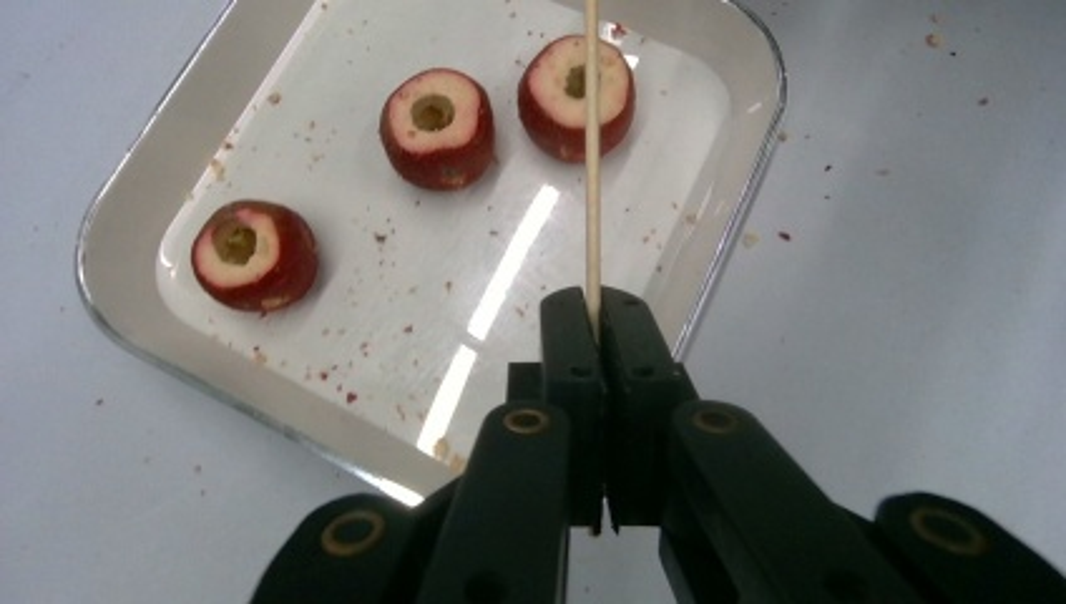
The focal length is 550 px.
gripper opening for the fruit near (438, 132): 2.8 centimetres
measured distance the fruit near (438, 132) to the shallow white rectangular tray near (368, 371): 6.4 centimetres
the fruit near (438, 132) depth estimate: 13.5 centimetres
